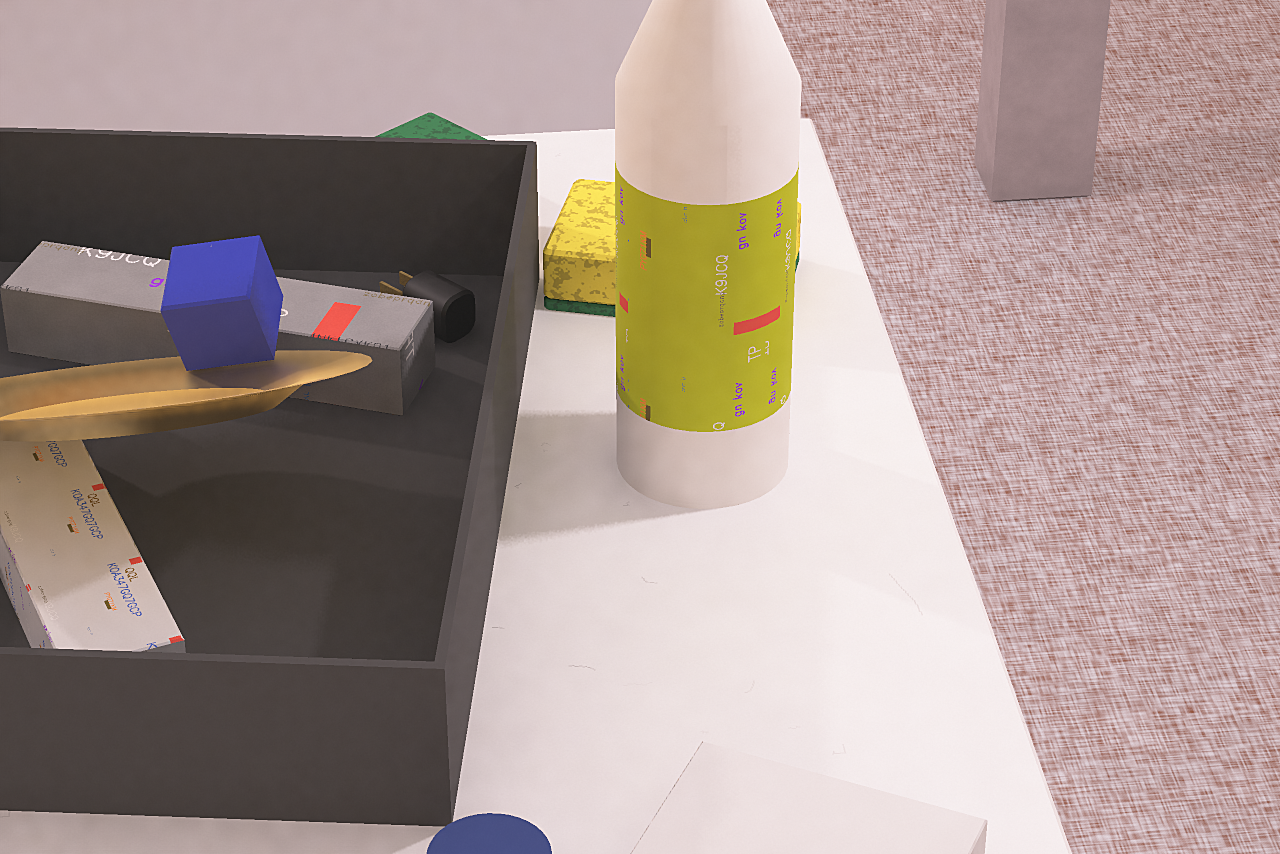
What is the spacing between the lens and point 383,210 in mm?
1406

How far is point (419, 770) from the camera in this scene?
108.1cm

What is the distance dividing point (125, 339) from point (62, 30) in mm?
476

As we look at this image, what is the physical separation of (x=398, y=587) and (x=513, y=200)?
258 mm

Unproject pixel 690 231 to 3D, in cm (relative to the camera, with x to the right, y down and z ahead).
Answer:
(2.0, -7.9, 119.0)

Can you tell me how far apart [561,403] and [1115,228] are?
5.372 feet

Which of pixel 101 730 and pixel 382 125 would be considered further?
pixel 382 125

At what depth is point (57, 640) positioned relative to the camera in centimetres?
112.3

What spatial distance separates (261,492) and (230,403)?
0.424ft

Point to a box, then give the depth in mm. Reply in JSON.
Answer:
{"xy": [129, 325], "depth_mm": 1336}

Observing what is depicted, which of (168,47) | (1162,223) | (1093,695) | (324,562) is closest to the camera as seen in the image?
(324,562)

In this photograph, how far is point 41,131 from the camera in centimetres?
139.3

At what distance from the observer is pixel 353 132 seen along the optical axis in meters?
1.819

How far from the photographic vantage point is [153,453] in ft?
4.250

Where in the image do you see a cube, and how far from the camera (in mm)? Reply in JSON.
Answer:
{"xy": [222, 303], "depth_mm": 1240}

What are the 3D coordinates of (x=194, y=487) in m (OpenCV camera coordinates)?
(-0.193, 0.026, 1.274)

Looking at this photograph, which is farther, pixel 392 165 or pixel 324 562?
pixel 392 165

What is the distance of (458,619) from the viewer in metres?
1.096

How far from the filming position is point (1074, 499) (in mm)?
2497
